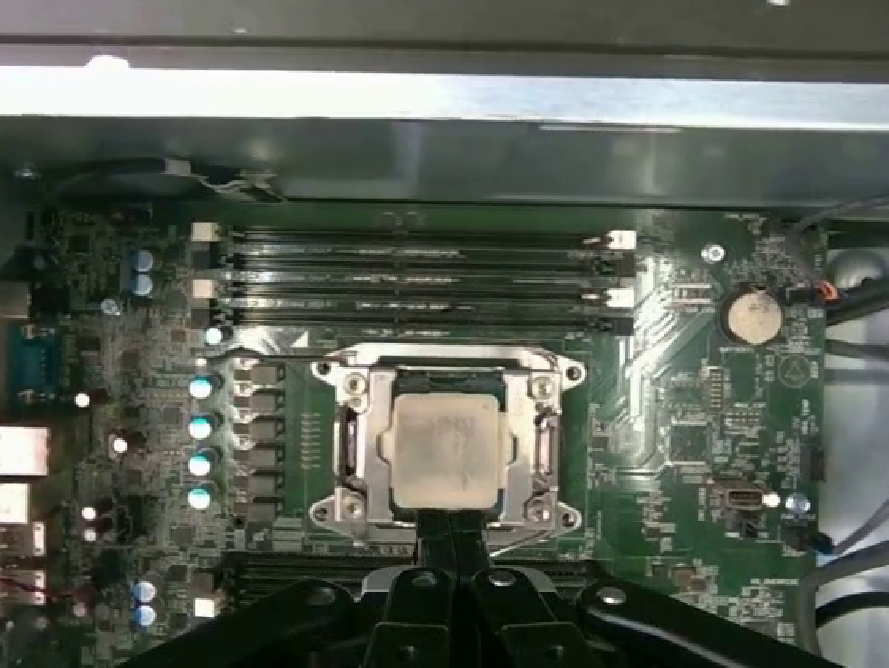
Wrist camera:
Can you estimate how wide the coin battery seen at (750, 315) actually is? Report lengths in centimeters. approximately 2.4 cm
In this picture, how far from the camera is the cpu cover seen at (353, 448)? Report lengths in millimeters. approximately 232 mm
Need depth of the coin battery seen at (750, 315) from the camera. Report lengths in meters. approximately 0.230 m
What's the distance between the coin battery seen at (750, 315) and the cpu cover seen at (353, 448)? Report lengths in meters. approximately 0.155 m
